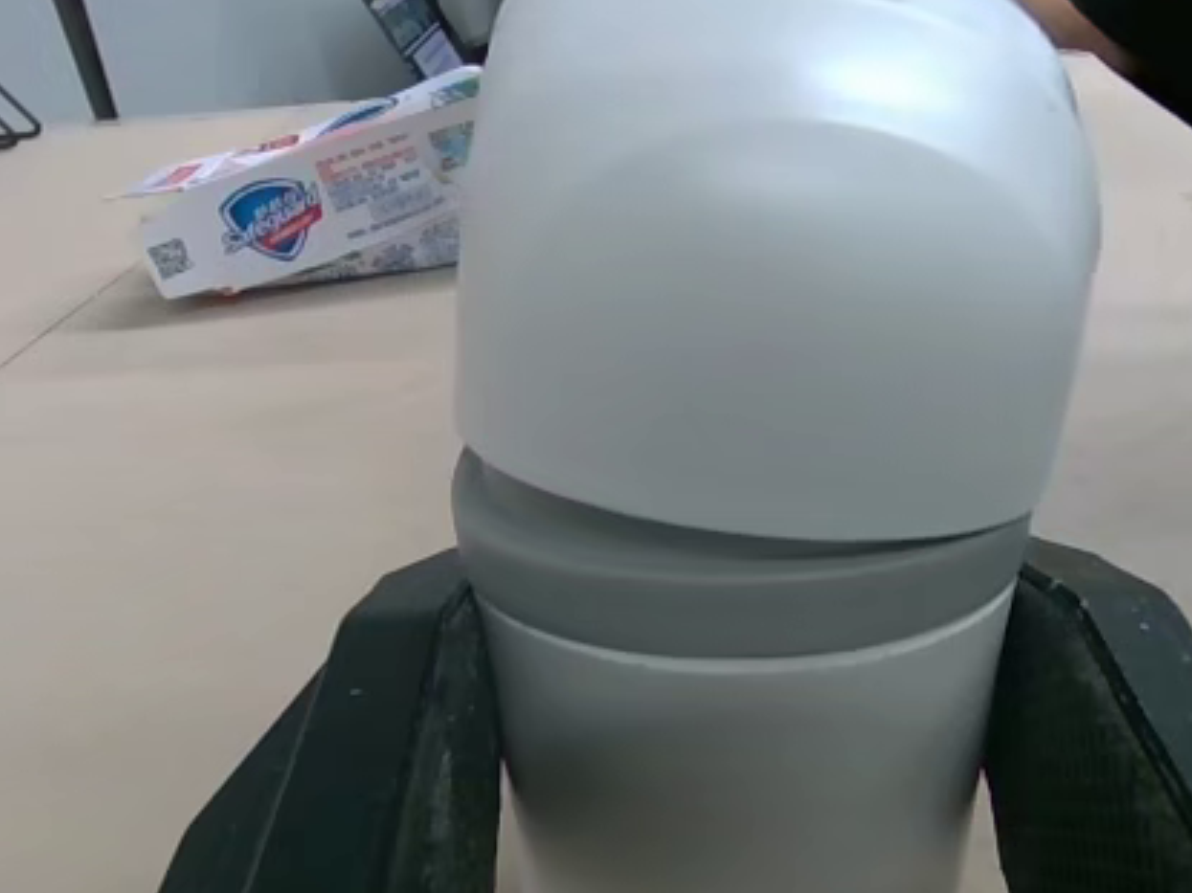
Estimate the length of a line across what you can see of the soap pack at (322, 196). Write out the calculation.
True span: about 4.4 cm
Edge pixels: (300, 134), (351, 277)
Span in pixels = sqrt((351 - 300)^2 + (277 - 134)^2) = 152 px
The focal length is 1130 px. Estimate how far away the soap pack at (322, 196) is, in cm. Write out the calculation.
Depth = focal length * true span / span in pixels = 1130 * 4.4 / 152 = 32.7 cm
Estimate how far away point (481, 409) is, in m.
0.071
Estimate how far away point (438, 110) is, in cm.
34.1
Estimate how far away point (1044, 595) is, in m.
0.078
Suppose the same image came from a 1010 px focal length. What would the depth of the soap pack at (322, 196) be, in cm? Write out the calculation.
Depth = focal length * true span / span in pixels = 1010 * 4.4 / 152 = 29.2 cm
